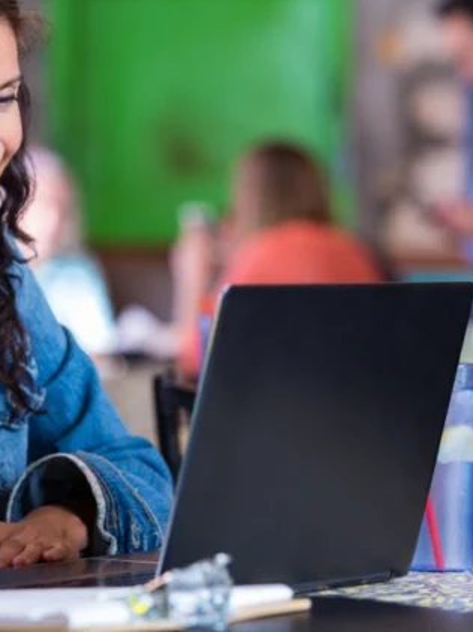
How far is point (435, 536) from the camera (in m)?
2.354
